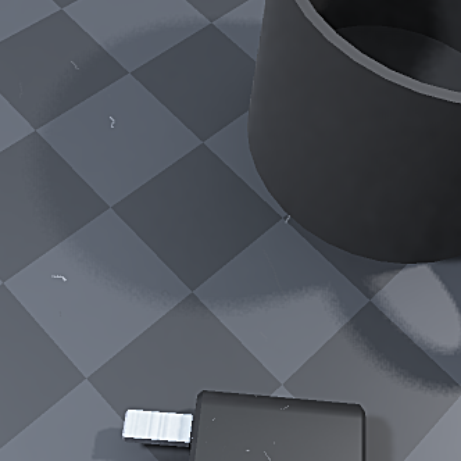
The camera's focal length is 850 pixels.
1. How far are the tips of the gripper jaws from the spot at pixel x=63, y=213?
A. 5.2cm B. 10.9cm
B
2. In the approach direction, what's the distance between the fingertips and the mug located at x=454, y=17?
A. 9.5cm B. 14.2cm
B
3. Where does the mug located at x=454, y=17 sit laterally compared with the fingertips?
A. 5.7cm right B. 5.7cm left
A
